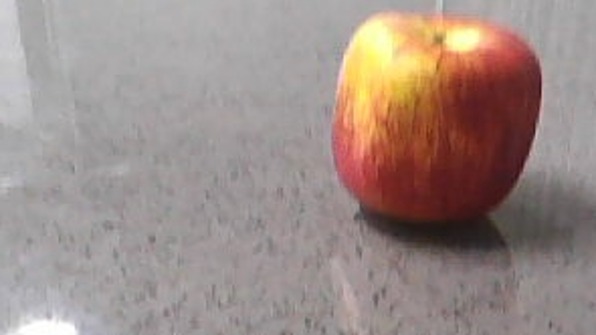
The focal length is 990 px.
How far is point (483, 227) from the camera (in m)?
0.355
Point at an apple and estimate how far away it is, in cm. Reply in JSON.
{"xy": [437, 89], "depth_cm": 31.4}
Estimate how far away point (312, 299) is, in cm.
31.2
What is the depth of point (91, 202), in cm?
36.8
